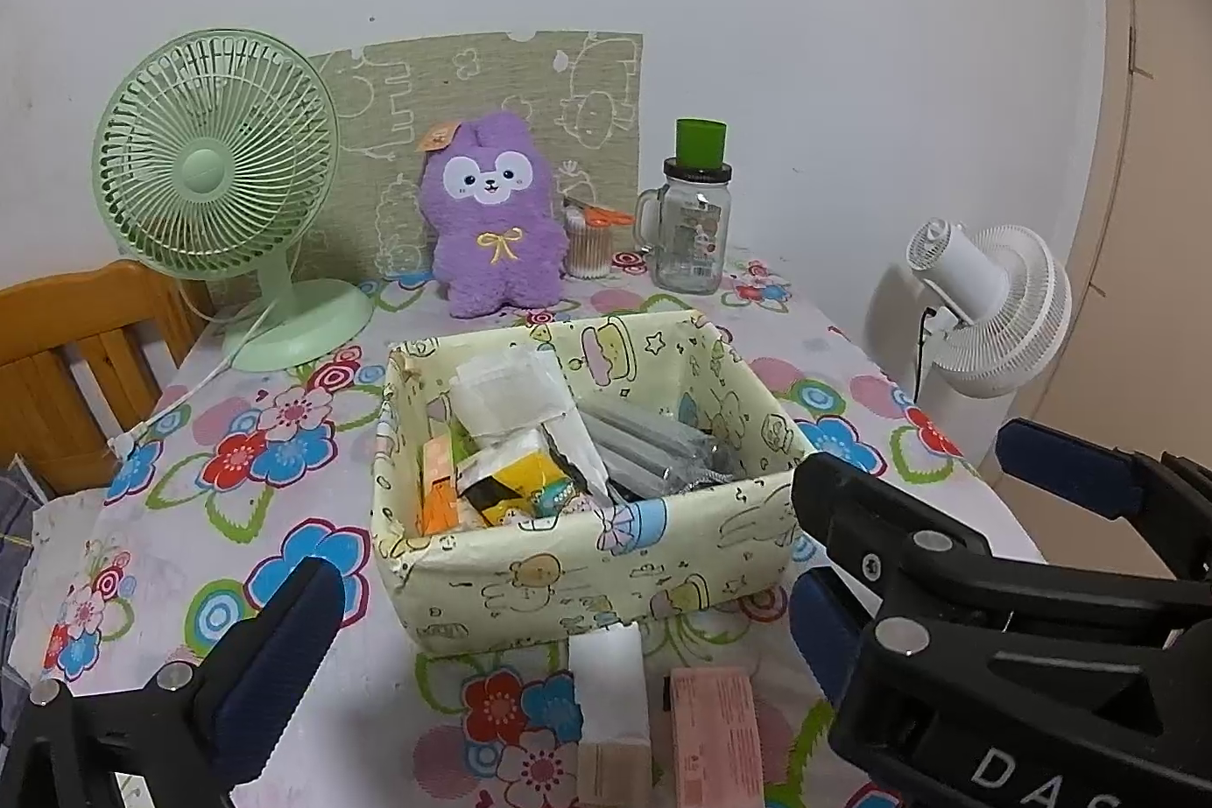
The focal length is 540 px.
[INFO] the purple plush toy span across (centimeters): 11.8
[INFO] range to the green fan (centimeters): 30.0
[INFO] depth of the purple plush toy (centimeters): 49.5
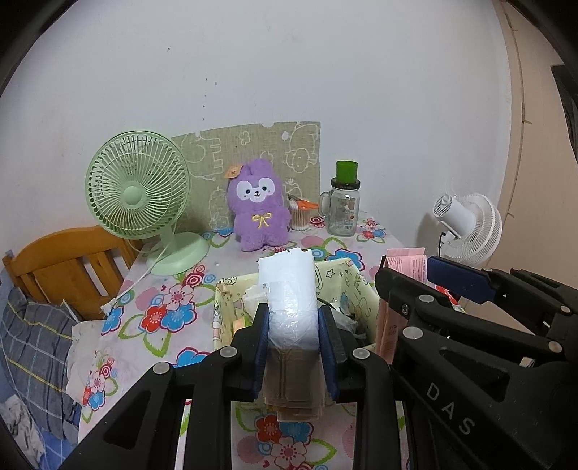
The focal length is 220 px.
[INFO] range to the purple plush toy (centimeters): 49.3
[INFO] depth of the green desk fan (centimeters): 29.1
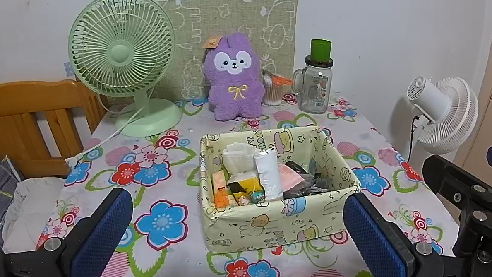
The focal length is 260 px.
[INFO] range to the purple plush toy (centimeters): 60.3
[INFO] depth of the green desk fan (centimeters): 40.9
